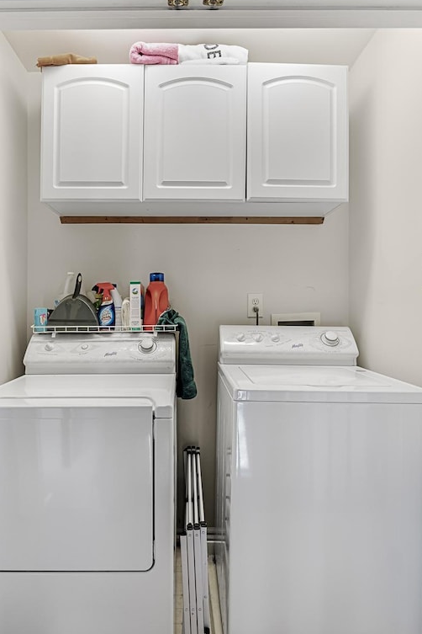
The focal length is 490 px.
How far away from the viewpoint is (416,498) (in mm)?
1514

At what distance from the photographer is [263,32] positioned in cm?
224

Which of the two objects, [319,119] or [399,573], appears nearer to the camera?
[399,573]

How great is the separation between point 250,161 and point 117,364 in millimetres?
1095

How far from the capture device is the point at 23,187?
254 cm

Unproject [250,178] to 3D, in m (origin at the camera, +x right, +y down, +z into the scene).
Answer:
(0.17, -0.62, 2.20)

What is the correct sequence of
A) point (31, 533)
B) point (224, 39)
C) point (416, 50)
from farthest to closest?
point (224, 39), point (416, 50), point (31, 533)

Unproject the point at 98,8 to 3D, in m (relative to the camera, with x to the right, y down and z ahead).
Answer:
(-0.31, -0.86, 1.39)

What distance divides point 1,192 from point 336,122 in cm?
154

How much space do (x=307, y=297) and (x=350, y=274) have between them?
0.26 metres

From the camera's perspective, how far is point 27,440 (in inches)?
54.9

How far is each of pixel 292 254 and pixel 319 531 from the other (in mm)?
1512

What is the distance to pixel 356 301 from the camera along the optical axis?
8.30ft

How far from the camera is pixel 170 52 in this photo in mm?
2205

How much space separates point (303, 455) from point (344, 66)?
1.74 m

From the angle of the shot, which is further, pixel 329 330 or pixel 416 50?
pixel 329 330

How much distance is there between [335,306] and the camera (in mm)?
2641

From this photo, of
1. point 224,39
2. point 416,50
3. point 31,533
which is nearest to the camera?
point 31,533

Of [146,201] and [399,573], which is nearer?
[399,573]

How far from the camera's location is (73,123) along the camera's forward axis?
85.9 inches

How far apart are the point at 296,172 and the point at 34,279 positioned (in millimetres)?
1449

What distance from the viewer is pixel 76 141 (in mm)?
2178

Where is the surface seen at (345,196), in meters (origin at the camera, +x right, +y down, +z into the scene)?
(0.60, -0.54, 2.22)
